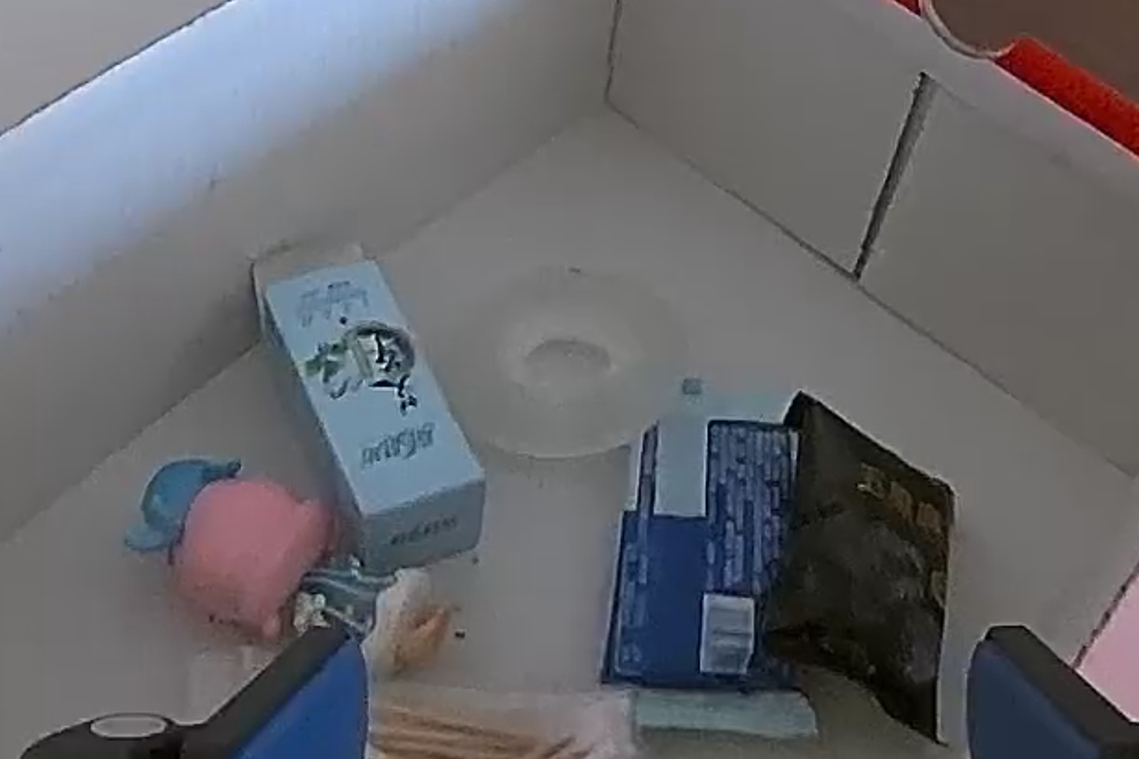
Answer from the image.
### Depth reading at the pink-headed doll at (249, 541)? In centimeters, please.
28 centimeters.

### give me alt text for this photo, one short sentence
A gripper's view into a white bin holding cartons, a dark bag and a plush-like pink toy.

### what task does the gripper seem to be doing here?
picking items from a bin

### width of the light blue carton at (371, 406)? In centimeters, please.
3 centimeters.

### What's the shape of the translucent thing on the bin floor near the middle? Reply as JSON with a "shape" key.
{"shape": "ring"}

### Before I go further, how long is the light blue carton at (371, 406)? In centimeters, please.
8 centimeters.

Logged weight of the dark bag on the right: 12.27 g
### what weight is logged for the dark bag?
12.27 g

